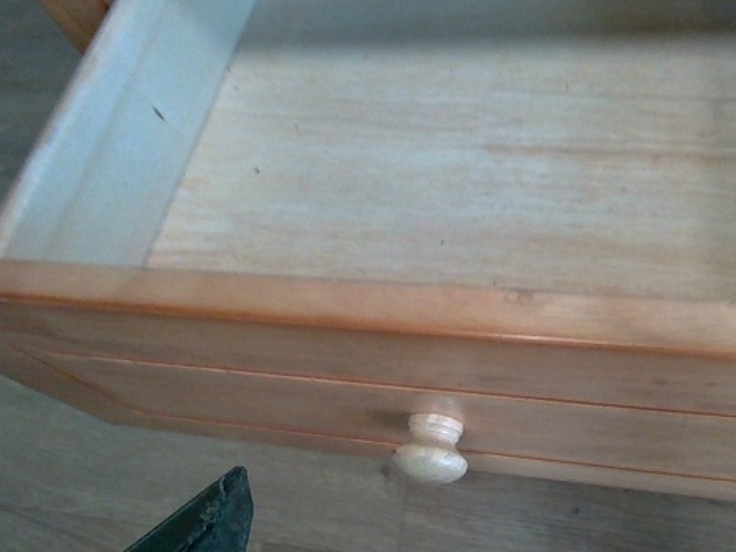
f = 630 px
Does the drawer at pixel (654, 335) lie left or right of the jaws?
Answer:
Right.
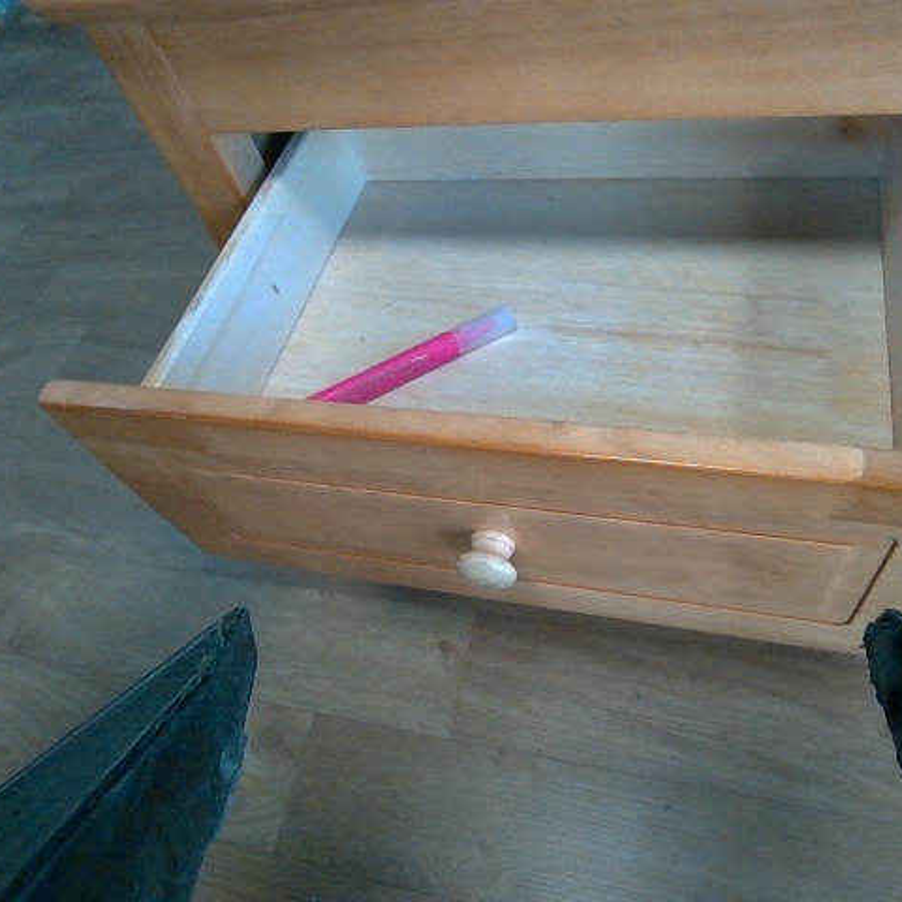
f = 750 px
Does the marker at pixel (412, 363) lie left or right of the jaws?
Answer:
Left.
